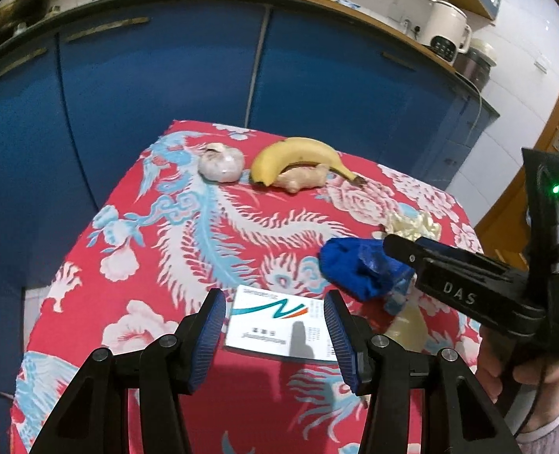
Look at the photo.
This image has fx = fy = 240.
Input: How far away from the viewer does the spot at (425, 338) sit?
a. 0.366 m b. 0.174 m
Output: b
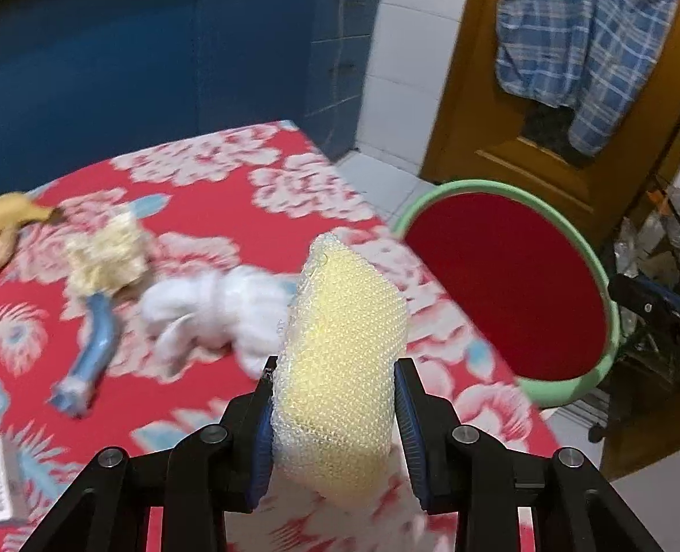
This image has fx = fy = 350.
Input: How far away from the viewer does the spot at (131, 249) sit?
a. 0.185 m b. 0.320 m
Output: a
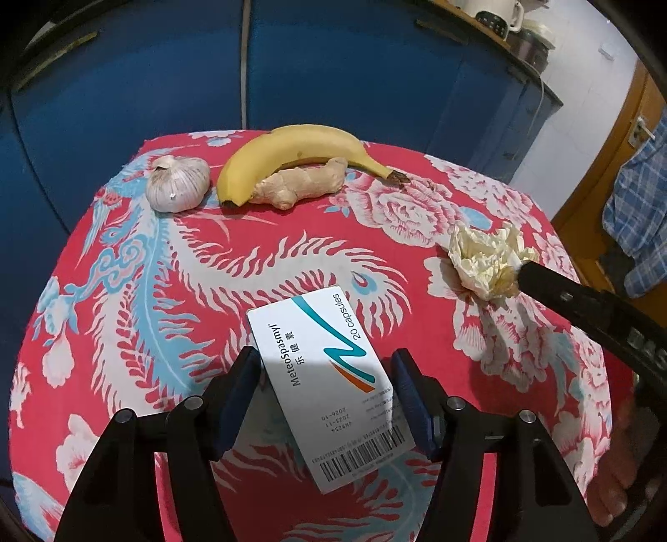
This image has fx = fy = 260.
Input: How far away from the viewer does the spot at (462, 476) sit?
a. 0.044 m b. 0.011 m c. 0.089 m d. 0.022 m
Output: a
